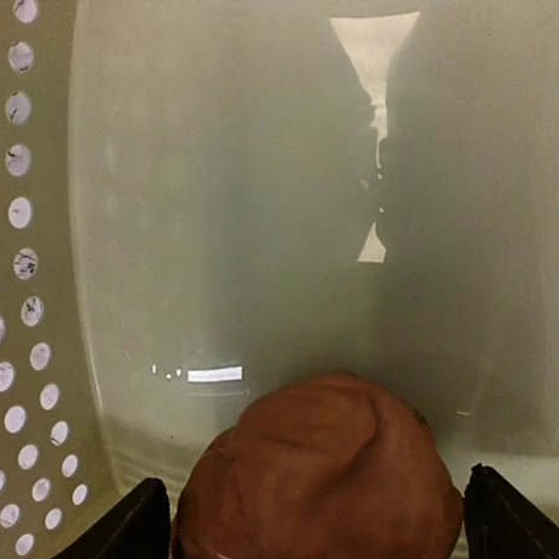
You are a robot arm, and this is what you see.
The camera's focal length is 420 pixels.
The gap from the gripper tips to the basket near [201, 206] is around 3 in.
